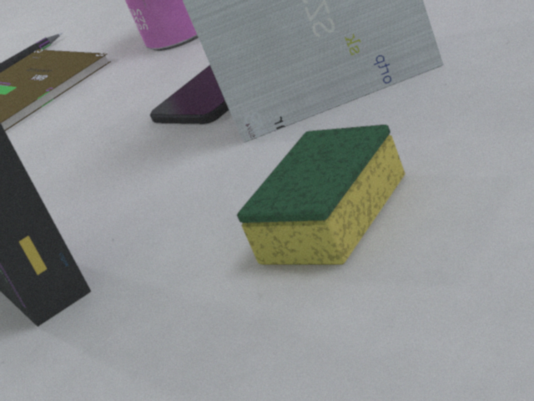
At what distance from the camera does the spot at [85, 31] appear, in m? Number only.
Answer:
1.168
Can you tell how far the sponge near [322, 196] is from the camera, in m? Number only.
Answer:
0.576
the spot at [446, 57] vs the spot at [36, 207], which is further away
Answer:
spot at [446, 57]
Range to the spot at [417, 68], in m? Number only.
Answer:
0.750
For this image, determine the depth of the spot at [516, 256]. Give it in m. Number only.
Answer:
0.529
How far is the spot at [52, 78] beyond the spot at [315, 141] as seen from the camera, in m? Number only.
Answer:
0.393
